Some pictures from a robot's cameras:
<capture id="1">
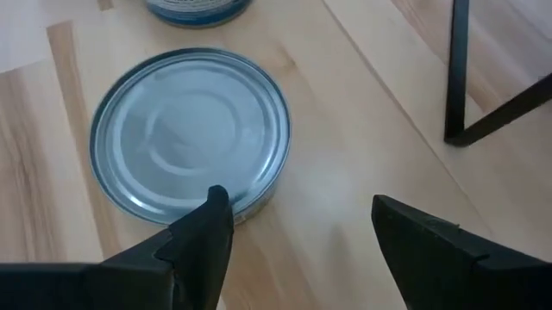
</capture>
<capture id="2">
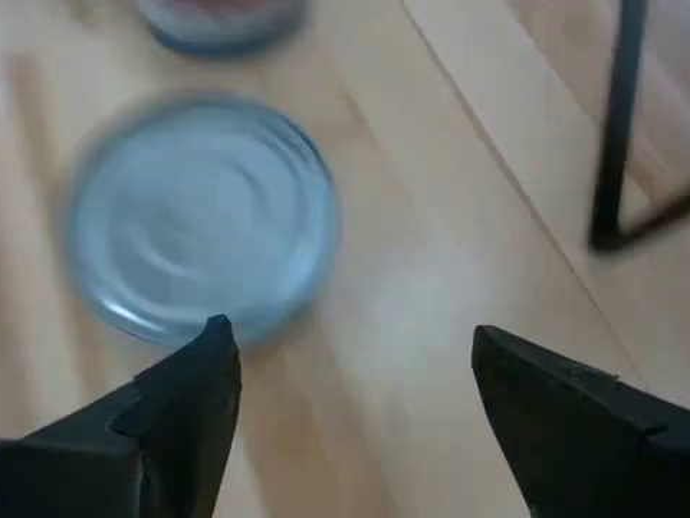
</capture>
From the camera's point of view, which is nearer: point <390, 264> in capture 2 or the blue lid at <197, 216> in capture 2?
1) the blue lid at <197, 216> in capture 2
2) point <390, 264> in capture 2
1) the blue lid at <197, 216> in capture 2
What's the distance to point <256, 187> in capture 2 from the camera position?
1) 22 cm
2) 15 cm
2) 15 cm
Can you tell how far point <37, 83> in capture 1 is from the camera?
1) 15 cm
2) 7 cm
1) 15 cm
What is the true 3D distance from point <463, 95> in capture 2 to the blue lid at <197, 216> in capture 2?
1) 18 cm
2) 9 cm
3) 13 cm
3) 13 cm
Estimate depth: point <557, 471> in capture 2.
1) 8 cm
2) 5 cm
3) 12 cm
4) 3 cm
1) 8 cm
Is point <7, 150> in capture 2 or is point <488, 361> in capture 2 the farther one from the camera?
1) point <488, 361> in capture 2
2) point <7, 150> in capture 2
2) point <7, 150> in capture 2
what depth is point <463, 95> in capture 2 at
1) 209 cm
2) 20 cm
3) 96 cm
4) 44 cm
2) 20 cm
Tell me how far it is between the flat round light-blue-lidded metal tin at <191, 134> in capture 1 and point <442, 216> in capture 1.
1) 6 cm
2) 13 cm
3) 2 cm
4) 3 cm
2) 13 cm
